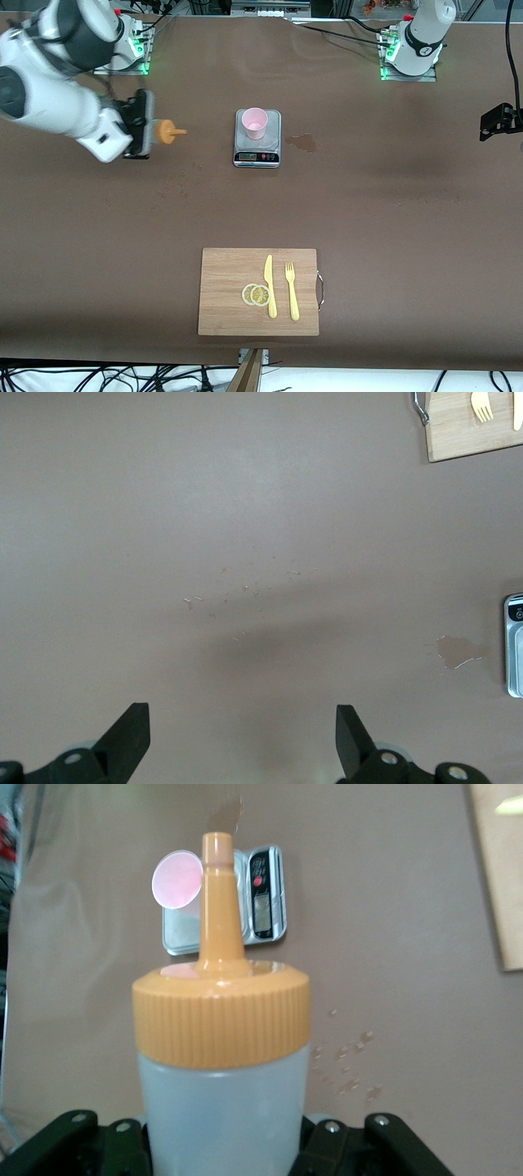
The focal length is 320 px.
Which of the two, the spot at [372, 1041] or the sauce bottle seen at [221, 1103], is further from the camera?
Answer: The spot at [372, 1041]
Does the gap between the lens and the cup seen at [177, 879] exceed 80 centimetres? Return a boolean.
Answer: False
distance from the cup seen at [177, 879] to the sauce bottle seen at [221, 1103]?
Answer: 38.4 centimetres
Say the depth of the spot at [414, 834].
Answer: 43.2 centimetres
